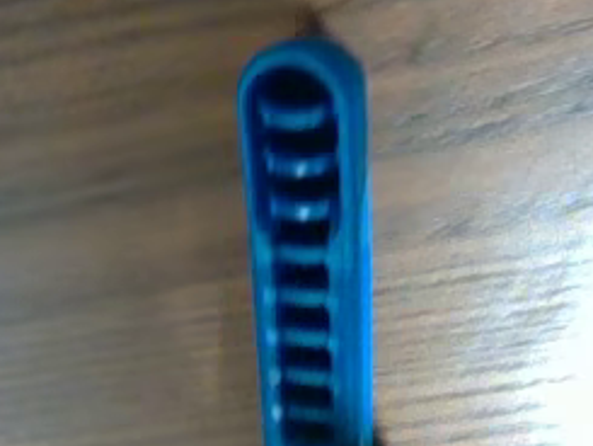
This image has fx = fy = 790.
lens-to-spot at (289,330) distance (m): 0.079
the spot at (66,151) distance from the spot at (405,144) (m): 0.035
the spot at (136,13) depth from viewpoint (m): 0.075
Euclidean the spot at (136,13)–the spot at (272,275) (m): 0.028
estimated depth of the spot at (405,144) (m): 0.080
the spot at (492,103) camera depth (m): 0.078
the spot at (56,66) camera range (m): 0.077
